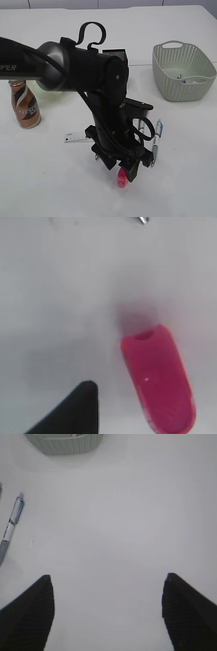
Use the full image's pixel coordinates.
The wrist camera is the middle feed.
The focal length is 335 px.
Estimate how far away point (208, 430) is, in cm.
17.0
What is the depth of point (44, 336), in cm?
13.5
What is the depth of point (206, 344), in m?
0.154
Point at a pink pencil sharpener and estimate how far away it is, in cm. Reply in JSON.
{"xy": [159, 379], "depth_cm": 11.6}
